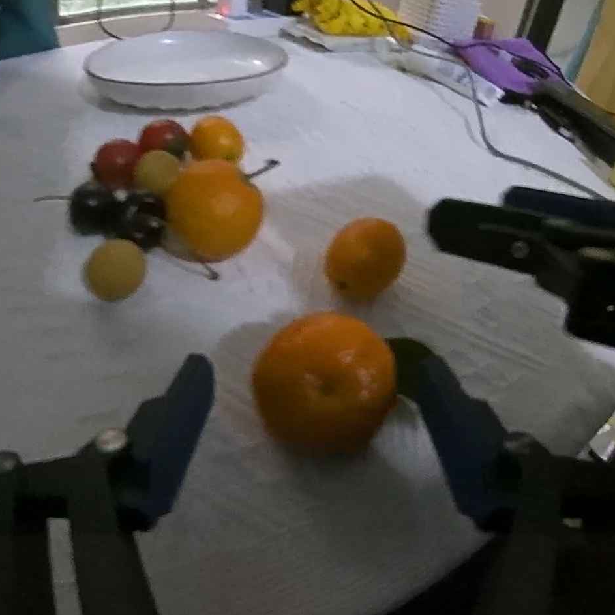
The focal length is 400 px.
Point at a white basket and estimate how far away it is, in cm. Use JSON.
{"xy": [446, 11], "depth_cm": 47.7}
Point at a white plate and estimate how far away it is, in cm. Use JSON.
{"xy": [171, 70], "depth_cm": 32.0}
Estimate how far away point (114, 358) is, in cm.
13.0
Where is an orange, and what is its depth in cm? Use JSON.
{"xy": [323, 376], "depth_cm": 10.3}
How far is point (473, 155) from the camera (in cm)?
29.5
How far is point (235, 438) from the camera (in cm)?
11.9
